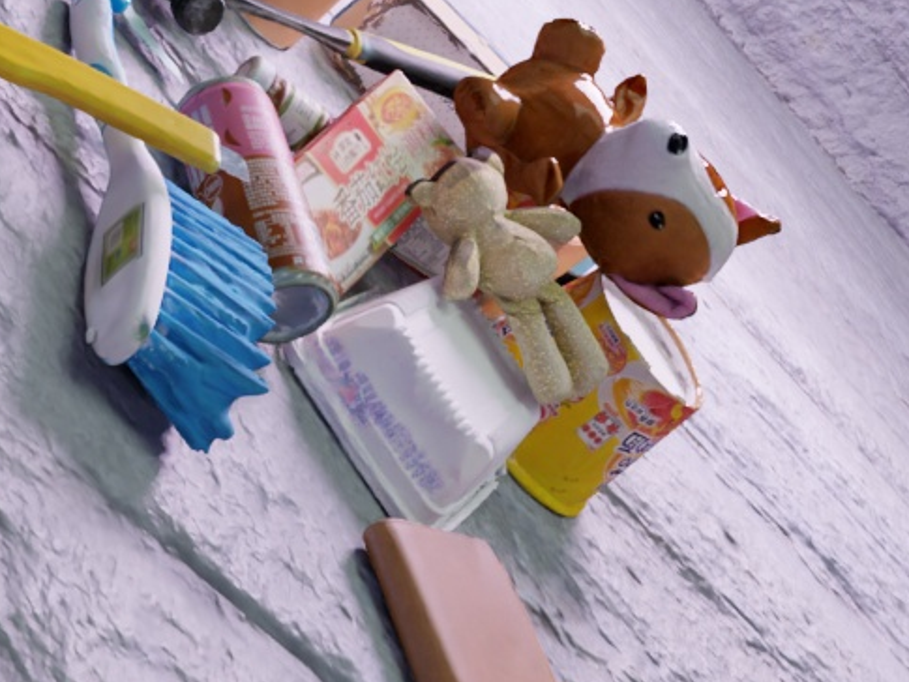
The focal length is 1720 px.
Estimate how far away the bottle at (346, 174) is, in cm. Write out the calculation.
Opposite edges: (252, 56), (359, 280)
Real span ≈ 15.6 cm
Span in pixels = √((359 - 252)² + (280 - 56)²) = 248 px
Depth = focal length · real span / span in pixels = 1720 · 15.6 / 248 = 108.2 cm
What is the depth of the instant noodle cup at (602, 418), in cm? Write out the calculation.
Opposite edges: (638, 306), (566, 518)
Real span ≈ 14.2 cm
Span in pixels = √((638 - 566)² + (518 - 306)²) = 224 px
Depth = focal length · real span / span in pixels = 1720 · 14.2 / 224 = 109.0 cm
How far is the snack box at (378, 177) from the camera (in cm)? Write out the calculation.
Opposite edges: (460, 147), (332, 275)
Real span ≈ 10.7 cm
Span in pixels = √((460 - 332)² + (275 - 147)²) = 181 px
Depth = focal length · real span / span in pixels = 1720 · 10.7 / 181 = 101.7 cm
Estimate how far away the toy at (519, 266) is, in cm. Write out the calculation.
Opposite edges: (469, 155), (552, 409)
Real span ≈ 15.4 cm
Span in pixels = √((552 - 469)² + (409 - 155)²) = 267 px
Depth = focal length · real span / span in pixels = 1720 · 15.4 / 267 = 99.2 cm
